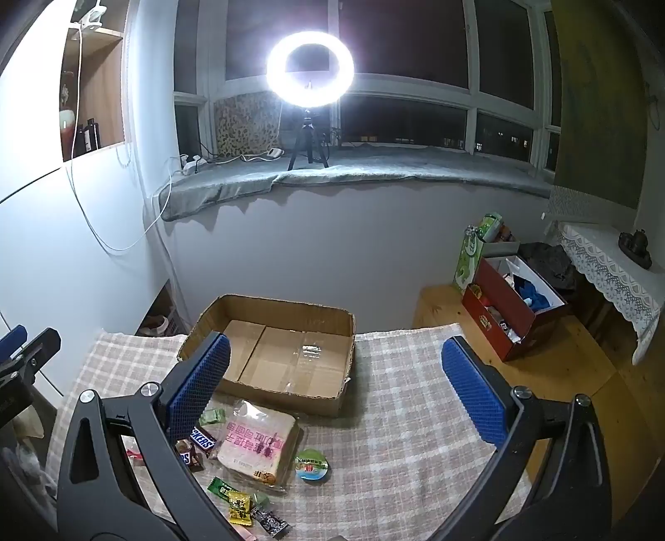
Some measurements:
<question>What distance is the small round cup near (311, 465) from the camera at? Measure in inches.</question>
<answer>9.3 inches or so.</answer>
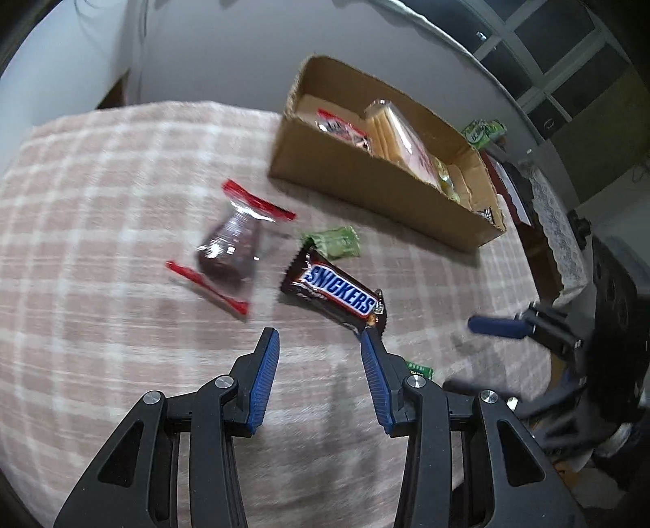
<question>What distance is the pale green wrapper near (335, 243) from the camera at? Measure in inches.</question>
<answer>7.5 inches or so.</answer>
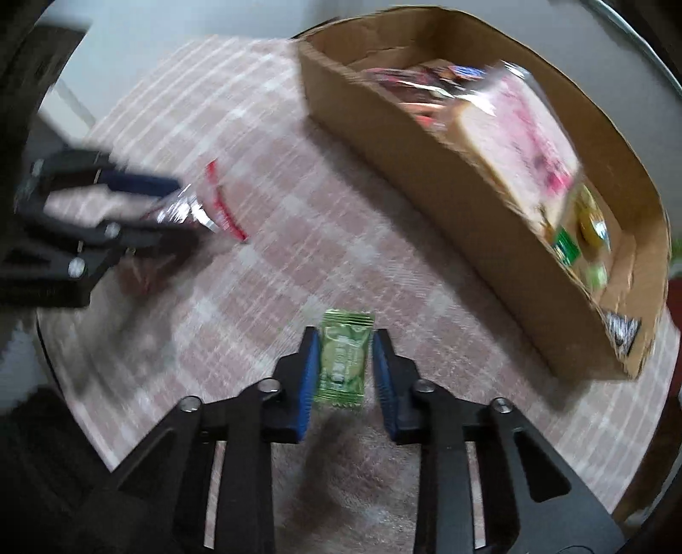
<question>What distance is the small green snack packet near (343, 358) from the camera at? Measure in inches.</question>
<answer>4.1 inches or so.</answer>
